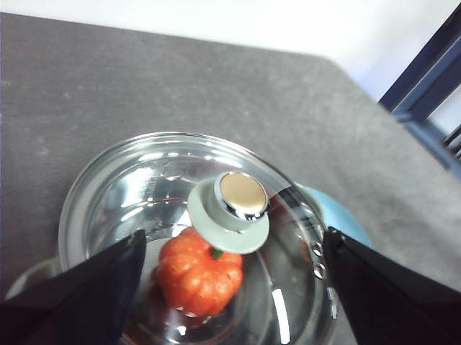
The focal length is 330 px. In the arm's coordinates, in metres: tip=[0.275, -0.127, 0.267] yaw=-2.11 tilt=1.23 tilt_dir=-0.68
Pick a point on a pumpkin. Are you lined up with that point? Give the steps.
Pumpkin: pixel (198, 277)
Going straight down, the gripper lands: below the image
Gap right in the image: about 0.025 m
Gap up in the image: about 0.072 m
Image right, in the arm's axes = (cos(yaw), sin(yaw)) = (cos(-2.11), sin(-2.11)) = (-0.513, -0.858)
Image up, in the arm's axes = (-sin(yaw), cos(yaw)) = (0.858, -0.513)
Move = gap right * image right + gap up * image up = 0.025 * (-0.513, -0.858) + 0.072 * (0.858, -0.513) = (0.049, -0.058) m
Target = tip + move = (0.275, -0.127) + (0.049, -0.058) = (0.324, -0.185) m
Distance to move = sqrt(0.049^2 + (-0.058)^2) = 0.076 m
Lined up (within 0.02 m)? 0.076 >= 0.02, so no
